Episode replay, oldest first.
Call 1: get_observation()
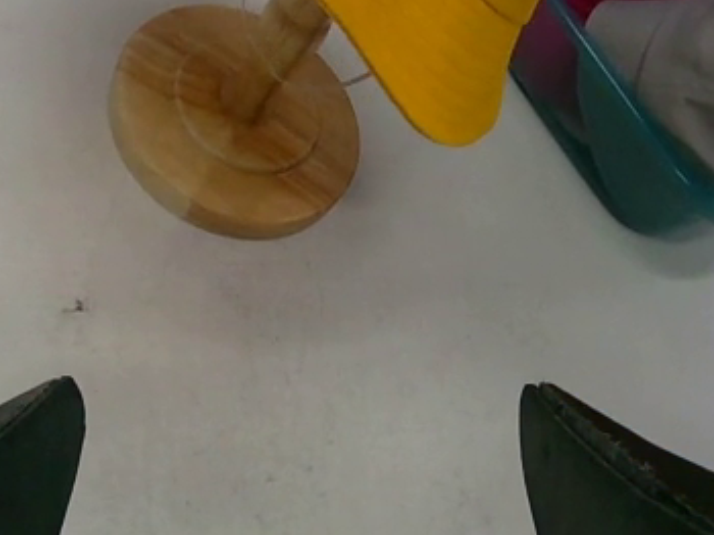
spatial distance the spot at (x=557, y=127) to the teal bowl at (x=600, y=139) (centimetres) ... 4.2
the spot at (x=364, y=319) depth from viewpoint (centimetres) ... 48.5
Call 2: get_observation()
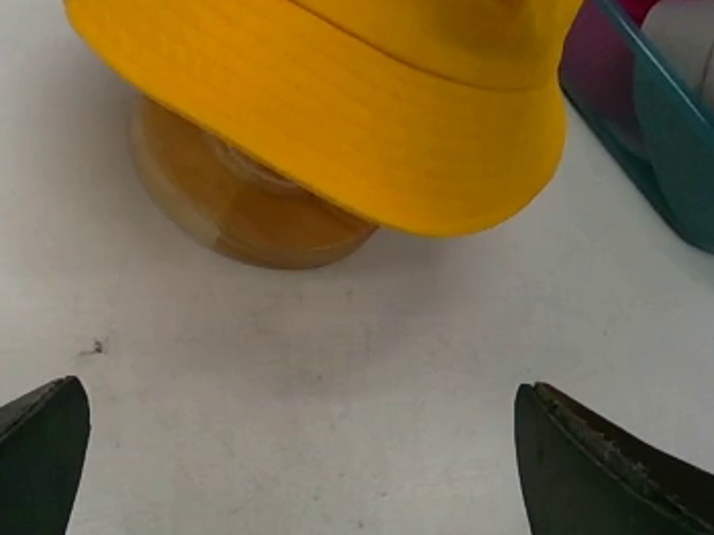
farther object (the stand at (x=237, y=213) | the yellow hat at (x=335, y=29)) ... stand
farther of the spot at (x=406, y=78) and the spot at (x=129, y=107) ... spot at (x=129, y=107)
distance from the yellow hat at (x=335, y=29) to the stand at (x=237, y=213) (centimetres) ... 13.8
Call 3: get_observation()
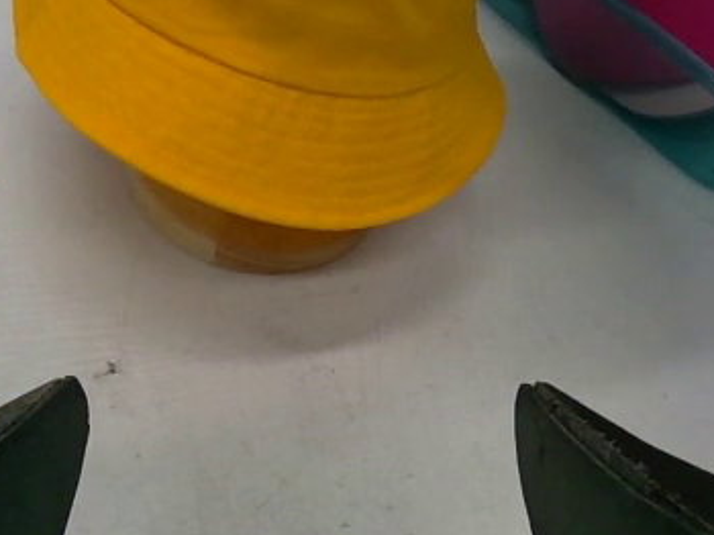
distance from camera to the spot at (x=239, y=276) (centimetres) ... 42.6
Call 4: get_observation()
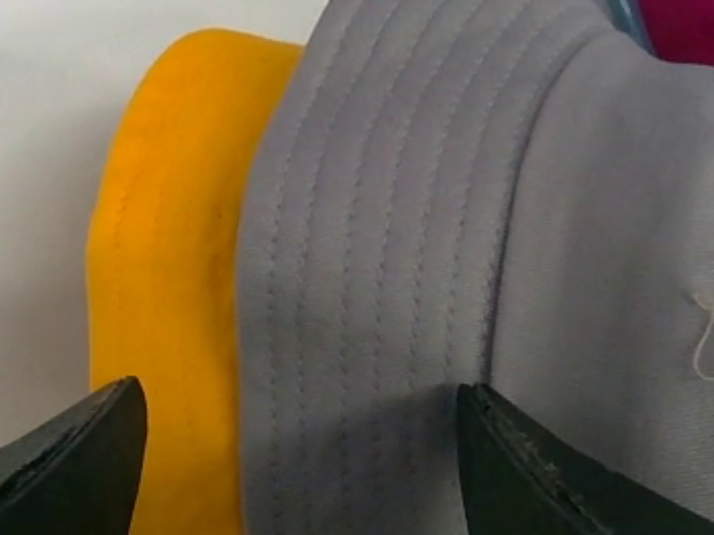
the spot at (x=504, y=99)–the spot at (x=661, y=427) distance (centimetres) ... 6.8
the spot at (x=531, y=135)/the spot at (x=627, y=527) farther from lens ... spot at (x=531, y=135)
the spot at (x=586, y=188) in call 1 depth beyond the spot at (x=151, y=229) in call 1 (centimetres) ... 19.7
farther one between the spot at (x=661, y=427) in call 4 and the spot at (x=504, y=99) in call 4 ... spot at (x=504, y=99) in call 4
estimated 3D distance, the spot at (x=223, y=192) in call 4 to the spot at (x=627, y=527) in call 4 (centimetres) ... 10.6
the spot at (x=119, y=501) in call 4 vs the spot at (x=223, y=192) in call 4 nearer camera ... spot at (x=119, y=501) in call 4
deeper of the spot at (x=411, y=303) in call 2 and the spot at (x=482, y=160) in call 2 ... spot at (x=411, y=303) in call 2
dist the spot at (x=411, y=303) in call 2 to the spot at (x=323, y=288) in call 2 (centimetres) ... 5.3
